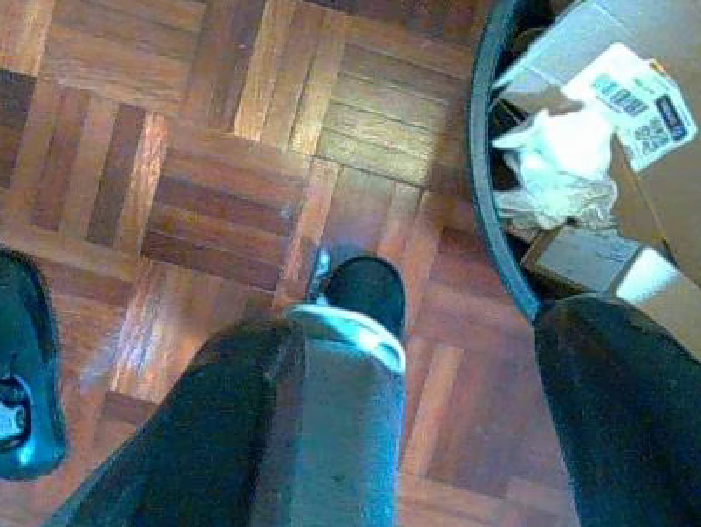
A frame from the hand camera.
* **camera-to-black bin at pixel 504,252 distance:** 12 inches
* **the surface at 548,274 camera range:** 14 inches
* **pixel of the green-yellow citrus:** not in the image
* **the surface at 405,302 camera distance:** 24 inches
